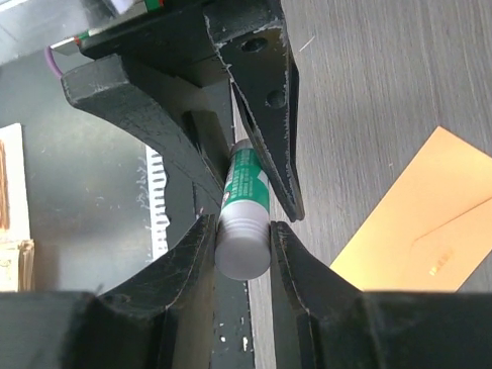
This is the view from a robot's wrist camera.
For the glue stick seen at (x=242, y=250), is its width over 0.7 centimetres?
yes

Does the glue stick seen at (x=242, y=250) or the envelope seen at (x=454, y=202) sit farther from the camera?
The farther one is the envelope.

